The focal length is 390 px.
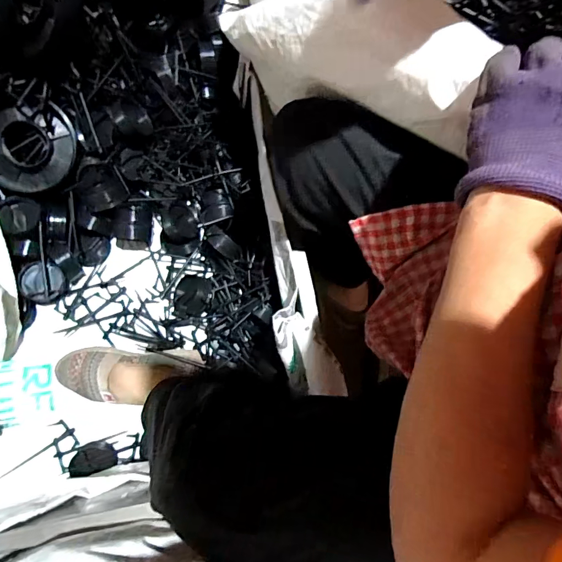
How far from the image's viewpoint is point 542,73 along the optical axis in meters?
0.230

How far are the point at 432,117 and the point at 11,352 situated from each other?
677 mm

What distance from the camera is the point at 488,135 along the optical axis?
0.245m

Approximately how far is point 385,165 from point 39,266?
0.569m

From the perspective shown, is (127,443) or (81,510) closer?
(81,510)

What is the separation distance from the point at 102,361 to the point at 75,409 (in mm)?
106

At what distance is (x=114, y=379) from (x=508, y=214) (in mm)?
558

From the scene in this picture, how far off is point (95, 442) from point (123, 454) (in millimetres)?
49

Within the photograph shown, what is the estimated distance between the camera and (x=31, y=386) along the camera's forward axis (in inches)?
24.22

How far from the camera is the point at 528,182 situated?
0.220 metres

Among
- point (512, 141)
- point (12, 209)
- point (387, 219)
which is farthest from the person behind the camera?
point (12, 209)

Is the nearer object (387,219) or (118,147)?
(387,219)

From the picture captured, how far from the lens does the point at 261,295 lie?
24.41 inches

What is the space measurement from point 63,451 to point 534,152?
0.732 metres

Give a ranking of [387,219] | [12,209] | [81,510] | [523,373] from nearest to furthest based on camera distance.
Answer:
[523,373] → [387,219] → [81,510] → [12,209]

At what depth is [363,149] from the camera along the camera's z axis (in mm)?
399

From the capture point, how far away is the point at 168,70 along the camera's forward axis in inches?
25.33

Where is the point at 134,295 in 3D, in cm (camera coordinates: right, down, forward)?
(-25.2, 2.4, 67.1)

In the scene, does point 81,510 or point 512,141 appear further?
point 81,510

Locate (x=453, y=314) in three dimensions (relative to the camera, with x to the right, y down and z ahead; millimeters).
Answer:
(100, 20, 227)

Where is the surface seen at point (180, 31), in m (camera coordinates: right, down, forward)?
(-0.171, -0.426, 0.668)

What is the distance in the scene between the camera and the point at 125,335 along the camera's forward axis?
0.648 meters

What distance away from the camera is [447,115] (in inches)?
13.15
